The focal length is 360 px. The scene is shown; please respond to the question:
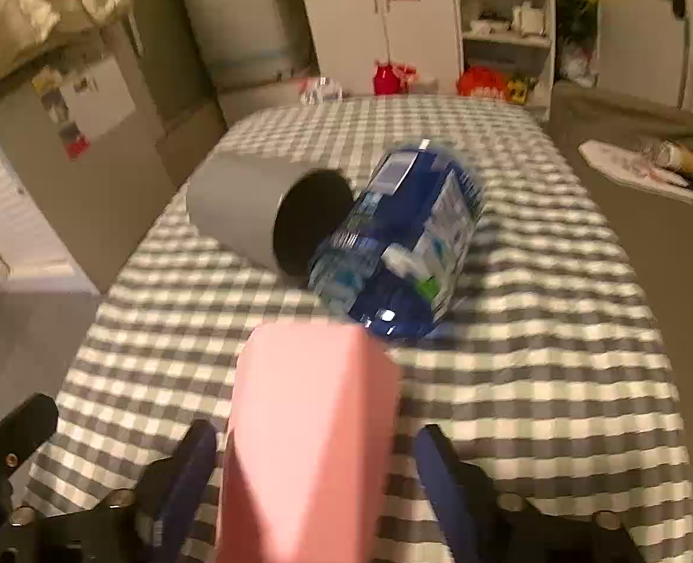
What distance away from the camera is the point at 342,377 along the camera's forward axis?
115 millimetres

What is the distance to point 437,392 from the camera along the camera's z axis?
165mm

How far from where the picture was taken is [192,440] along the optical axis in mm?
90

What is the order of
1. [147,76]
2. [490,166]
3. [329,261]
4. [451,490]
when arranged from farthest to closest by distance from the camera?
[147,76] → [490,166] → [329,261] → [451,490]

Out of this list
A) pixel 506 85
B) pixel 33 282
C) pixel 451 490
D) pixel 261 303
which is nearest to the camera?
pixel 451 490

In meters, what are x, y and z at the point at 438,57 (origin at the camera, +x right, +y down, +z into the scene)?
(0.458, -1.099, 1.488)

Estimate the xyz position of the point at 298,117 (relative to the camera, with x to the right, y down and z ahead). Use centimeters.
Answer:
(-5.9, -22.0, 44.9)

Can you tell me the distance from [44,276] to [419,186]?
153.0cm

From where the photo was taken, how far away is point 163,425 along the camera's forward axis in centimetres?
16.8

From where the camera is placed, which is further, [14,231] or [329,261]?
[14,231]

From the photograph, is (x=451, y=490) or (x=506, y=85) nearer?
(x=451, y=490)

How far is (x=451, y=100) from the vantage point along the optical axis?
1.427ft

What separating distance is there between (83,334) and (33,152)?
62.4cm

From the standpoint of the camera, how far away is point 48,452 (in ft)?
0.52

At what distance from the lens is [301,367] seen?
118 mm

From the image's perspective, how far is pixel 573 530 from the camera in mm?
56

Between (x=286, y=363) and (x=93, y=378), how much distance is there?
0.17 m

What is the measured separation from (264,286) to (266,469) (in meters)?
0.15

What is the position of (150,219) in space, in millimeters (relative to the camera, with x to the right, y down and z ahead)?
(-795, -279, 1335)

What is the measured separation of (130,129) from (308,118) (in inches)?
45.48

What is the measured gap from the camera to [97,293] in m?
1.08

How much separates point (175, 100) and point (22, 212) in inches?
36.56

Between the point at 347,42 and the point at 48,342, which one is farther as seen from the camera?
the point at 347,42
